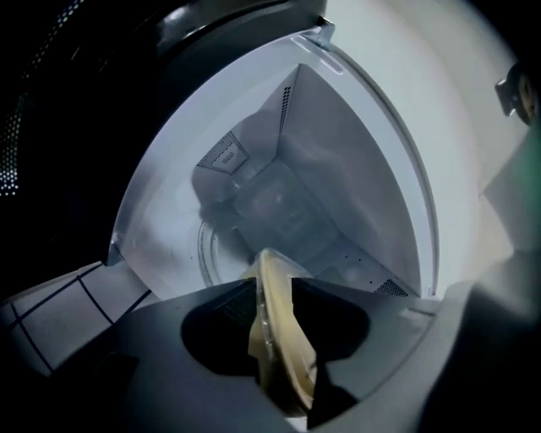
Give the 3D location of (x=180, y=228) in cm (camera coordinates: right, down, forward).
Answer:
(-9.8, 1.4, 11.9)

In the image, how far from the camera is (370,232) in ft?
0.541

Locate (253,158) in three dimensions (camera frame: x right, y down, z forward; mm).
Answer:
(-39, -118, 249)

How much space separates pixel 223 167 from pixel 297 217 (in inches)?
8.47

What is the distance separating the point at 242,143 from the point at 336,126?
12.9 centimetres

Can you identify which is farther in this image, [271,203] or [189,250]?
[271,203]

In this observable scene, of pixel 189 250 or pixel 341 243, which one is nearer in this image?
pixel 189 250

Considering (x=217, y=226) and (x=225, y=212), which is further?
(x=225, y=212)

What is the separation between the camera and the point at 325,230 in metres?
0.332

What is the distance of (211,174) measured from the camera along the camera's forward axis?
178mm

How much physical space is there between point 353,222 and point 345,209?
3.4cm

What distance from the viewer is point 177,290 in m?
0.086

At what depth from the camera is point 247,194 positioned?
1.056 ft

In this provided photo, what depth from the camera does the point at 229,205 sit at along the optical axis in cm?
28.7

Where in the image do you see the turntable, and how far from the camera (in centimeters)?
(221, 254), 15.4 centimeters

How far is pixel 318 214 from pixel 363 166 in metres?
0.248

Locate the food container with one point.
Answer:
(284, 356)

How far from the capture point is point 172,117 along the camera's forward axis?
42 mm

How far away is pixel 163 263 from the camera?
0.284ft
